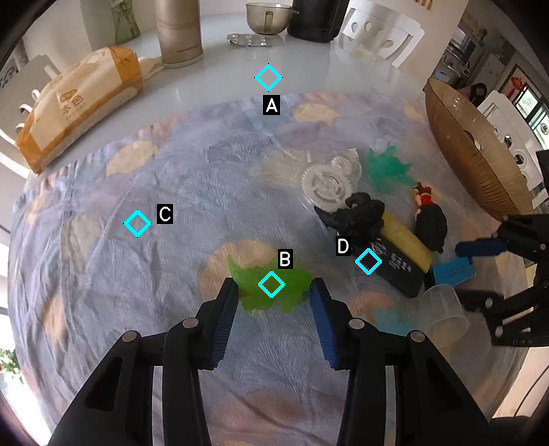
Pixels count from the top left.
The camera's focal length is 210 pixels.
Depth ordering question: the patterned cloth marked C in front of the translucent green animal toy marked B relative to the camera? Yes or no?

no

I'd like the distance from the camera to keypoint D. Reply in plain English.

From the look of it, keypoint D is 13.5 cm from the camera.

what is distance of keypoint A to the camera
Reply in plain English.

The camera sees keypoint A at a depth of 22.6 cm.

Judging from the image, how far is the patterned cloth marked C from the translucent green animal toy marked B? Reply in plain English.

A string stretched from the patterned cloth marked C to the translucent green animal toy marked B would measure 10.7 cm.

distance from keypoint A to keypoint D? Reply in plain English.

The estimated distance from keypoint D to keypoint A is 25.2 cm.

